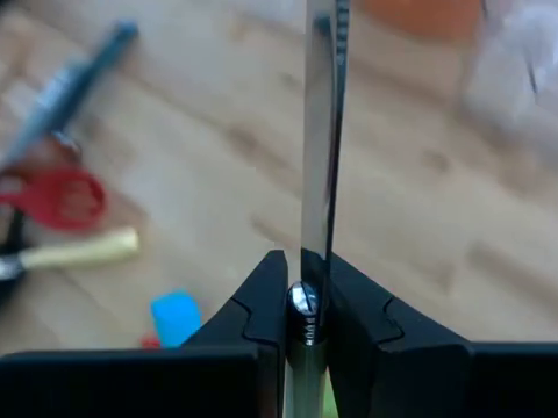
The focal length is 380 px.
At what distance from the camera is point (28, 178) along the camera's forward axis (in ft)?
1.115

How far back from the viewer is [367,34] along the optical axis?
0.339 meters

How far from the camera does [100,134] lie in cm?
37.2

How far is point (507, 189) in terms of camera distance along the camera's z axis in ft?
0.936

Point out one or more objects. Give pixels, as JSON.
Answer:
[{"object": "thin grey utensil", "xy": [321, 139]}]

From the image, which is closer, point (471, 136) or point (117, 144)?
point (471, 136)

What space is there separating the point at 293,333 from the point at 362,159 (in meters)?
0.254

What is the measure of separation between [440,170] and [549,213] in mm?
81

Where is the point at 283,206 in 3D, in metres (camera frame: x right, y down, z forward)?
(0.003, -0.002, 0.317)

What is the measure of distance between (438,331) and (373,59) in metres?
0.312

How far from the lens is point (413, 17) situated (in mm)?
309

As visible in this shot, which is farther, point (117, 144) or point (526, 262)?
point (117, 144)

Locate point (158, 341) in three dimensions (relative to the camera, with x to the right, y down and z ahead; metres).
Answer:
(-0.097, 0.107, 0.305)

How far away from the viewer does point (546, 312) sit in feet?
0.856

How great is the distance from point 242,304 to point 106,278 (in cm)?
30.2

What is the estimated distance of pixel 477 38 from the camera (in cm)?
31.8

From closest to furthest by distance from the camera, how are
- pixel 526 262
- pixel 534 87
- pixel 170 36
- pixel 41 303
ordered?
1. pixel 526 262
2. pixel 534 87
3. pixel 41 303
4. pixel 170 36

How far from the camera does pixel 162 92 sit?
1.211ft
